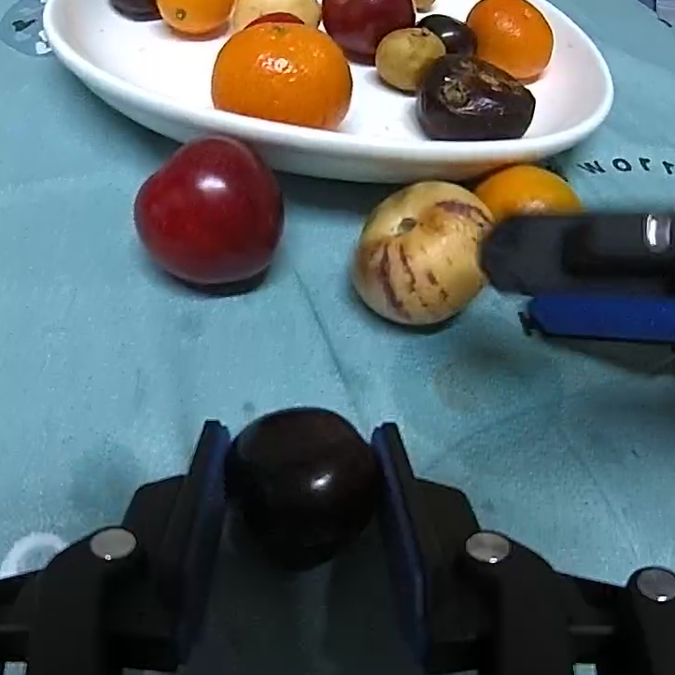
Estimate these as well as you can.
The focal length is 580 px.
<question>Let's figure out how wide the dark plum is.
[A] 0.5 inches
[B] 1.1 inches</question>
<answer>[B] 1.1 inches</answer>
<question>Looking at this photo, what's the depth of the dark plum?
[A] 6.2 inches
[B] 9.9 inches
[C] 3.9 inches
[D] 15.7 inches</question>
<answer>[C] 3.9 inches</answer>
